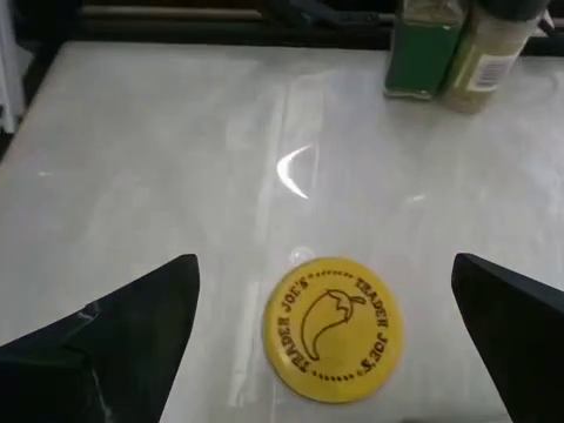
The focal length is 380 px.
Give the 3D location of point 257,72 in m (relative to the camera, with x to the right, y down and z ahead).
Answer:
(-0.021, -0.122, 0.338)

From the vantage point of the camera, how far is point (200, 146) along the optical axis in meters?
0.304

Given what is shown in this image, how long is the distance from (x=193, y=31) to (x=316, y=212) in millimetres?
210

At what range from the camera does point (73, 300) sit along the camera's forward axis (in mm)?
252

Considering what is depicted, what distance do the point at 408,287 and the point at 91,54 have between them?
343 millimetres

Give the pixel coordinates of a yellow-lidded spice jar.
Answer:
(334, 331)

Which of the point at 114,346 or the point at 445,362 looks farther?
the point at 445,362

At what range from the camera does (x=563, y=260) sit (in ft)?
0.803

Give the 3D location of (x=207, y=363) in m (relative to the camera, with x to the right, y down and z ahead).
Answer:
(-0.044, 0.090, 0.229)

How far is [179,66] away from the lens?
1.138ft

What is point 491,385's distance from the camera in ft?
0.700

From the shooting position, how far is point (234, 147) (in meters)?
0.301

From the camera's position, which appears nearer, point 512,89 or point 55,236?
point 55,236

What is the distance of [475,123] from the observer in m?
0.300

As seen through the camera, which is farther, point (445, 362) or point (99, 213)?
point (99, 213)

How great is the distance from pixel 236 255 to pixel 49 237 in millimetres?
133

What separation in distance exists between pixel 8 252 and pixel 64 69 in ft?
0.579

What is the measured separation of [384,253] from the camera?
25.4 centimetres
